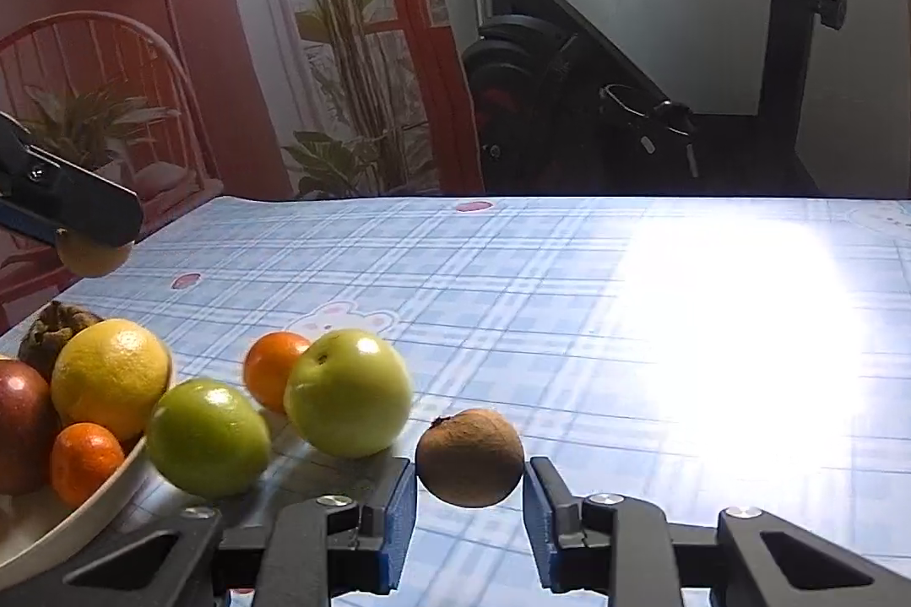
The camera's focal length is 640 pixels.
Taking the orange seen at (87, 452) as the reference point, is the green apple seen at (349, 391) to the right or to the left in the picture? Answer: right
Is the green apple narrow enough for fingers limited to a 3 in opening? Answer: yep
